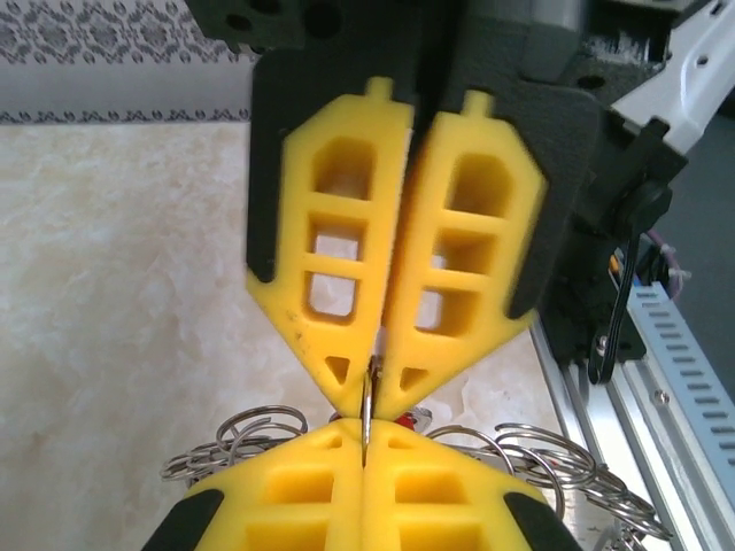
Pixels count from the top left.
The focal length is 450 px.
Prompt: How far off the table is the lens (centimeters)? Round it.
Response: 31 cm

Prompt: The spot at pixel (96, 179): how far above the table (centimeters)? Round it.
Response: 0 cm

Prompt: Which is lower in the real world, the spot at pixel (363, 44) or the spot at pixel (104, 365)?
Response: the spot at pixel (104, 365)

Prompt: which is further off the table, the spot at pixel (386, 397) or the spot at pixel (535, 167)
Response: the spot at pixel (535, 167)

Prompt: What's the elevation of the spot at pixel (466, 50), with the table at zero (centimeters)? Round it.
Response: 27 cm

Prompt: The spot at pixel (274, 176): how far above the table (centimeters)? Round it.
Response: 26 cm

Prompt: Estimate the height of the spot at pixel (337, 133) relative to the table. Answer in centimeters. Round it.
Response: 26 cm

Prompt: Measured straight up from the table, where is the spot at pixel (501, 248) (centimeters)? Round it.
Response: 25 cm

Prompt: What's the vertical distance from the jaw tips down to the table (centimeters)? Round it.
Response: 21 cm

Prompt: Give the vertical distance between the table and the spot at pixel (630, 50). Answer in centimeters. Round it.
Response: 27 cm

